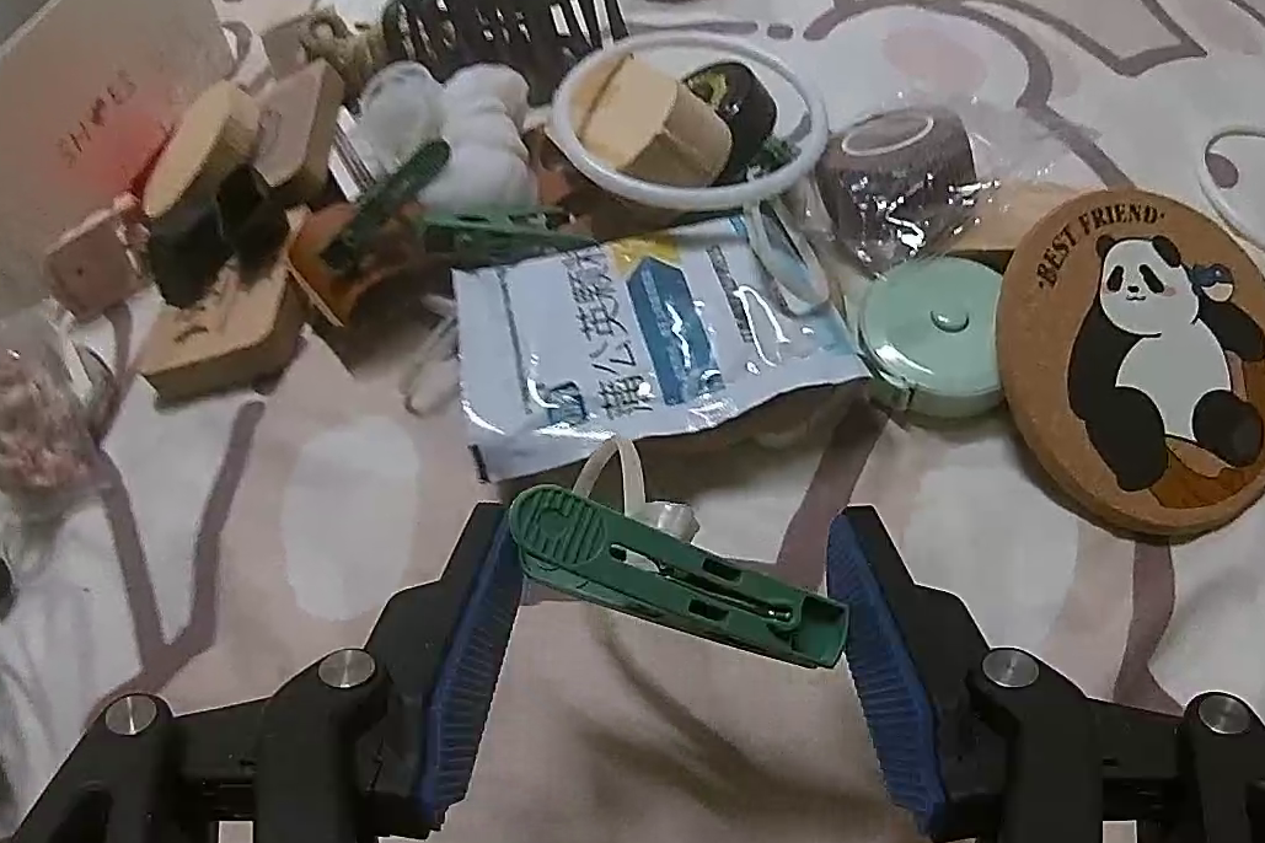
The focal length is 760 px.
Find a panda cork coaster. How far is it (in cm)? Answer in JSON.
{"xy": [1145, 347], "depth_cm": 16.9}
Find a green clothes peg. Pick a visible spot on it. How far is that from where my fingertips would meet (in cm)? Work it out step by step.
Where the fingertips would meet: pixel (683, 540), depth ≈ 12.9 cm
Green clothes peg: pixel (671, 574), depth ≈ 10.4 cm
Ahead = object depth − fingertip depth = 10.4 − 12.9 = -2.5 cm
Right of the fingertips ≈ -0.2 cm
Down from the fingertips ≈ -0.2 cm
Straight-line distance = √(ahead² + right² + down²) = √((-2.5)² + (-0.2)² + (-0.2)²) = 2.5 cm
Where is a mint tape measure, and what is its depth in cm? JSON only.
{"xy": [930, 347], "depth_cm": 18.9}
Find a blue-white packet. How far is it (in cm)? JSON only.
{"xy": [647, 347], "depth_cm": 18.6}
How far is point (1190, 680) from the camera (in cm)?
13.1
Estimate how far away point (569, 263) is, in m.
0.201
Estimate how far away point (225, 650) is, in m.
0.165
